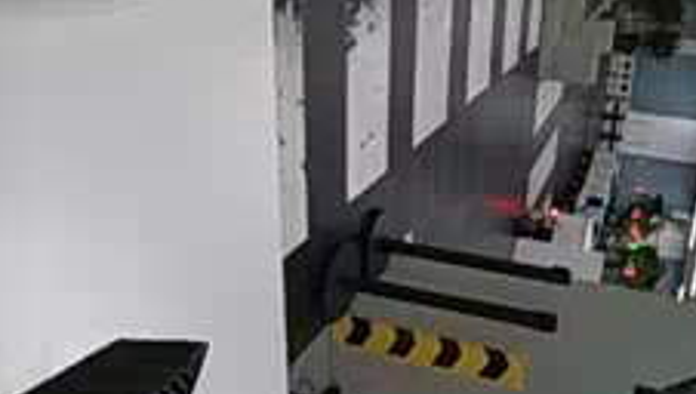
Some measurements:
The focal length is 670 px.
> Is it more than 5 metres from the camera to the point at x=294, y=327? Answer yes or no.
no
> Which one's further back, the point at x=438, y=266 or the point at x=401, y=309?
point at x=438, y=266
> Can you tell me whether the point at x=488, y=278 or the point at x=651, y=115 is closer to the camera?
point at x=488, y=278
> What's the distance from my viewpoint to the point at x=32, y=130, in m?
0.42
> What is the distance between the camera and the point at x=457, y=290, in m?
3.10
